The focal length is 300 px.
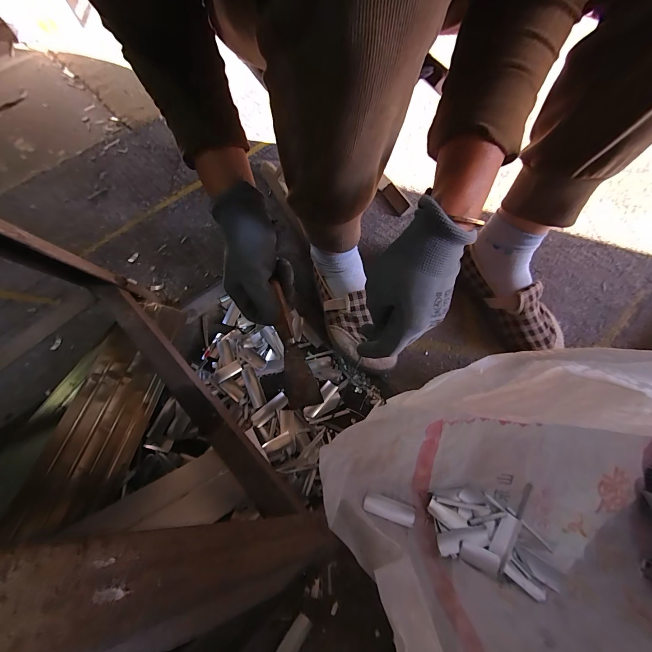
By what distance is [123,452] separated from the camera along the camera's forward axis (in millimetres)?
408

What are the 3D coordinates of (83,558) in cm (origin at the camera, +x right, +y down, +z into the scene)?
(-9.0, 8.6, 11.3)

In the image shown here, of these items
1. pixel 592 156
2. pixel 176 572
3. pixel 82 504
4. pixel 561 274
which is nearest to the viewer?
pixel 176 572

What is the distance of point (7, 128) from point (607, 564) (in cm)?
149.6

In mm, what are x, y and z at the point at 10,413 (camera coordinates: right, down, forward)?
(-517, 143, 497)

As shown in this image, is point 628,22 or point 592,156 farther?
point 592,156

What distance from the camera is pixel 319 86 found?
0.604 feet

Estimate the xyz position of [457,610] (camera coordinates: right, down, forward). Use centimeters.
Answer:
(13.1, 28.4, 30.3)

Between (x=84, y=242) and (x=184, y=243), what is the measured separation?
211 millimetres

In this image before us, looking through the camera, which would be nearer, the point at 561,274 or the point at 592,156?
the point at 592,156

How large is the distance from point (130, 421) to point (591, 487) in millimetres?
607

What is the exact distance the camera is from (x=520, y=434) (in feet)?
1.191

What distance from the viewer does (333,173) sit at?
25.0cm

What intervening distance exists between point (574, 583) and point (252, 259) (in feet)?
1.761

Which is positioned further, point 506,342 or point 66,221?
point 66,221

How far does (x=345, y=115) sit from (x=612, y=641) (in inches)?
21.14

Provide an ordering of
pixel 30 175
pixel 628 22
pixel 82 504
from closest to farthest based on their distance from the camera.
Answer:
pixel 628 22 → pixel 82 504 → pixel 30 175

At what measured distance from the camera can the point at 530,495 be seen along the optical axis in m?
0.366

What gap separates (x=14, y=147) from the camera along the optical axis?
765 millimetres

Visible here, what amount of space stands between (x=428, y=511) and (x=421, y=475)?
43mm

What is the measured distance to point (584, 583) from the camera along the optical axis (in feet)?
1.190

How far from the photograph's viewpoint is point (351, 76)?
175mm

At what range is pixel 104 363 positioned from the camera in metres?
0.433
